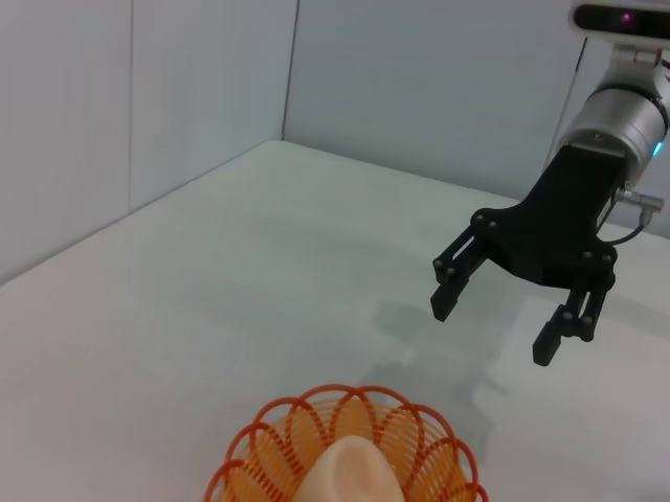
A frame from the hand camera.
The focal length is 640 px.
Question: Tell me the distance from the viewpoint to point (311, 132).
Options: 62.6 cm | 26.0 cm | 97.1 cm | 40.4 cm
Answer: 97.1 cm

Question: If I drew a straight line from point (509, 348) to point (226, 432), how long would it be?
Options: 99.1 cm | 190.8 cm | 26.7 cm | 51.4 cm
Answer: 26.7 cm

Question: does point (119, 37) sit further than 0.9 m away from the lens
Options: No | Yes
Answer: No

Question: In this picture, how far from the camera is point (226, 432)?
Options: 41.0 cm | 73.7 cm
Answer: 41.0 cm

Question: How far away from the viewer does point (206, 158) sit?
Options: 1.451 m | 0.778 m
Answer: 0.778 m

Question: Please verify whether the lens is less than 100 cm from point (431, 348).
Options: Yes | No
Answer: Yes

